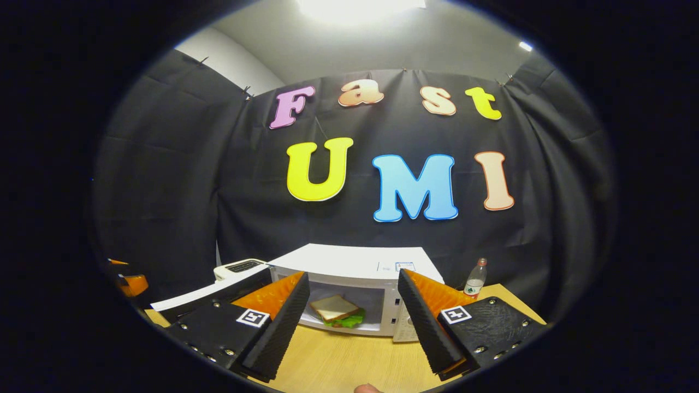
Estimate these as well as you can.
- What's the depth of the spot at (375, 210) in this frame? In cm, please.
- Approx. 70.3 centimetres
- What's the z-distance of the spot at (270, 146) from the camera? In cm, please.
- Approx. 83.0 centimetres
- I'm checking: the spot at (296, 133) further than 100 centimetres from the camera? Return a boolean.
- False
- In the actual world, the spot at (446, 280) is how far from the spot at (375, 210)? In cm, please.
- Approx. 47.1 centimetres
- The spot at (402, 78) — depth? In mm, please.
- Approx. 761 millimetres
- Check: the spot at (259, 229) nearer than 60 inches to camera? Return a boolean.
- True
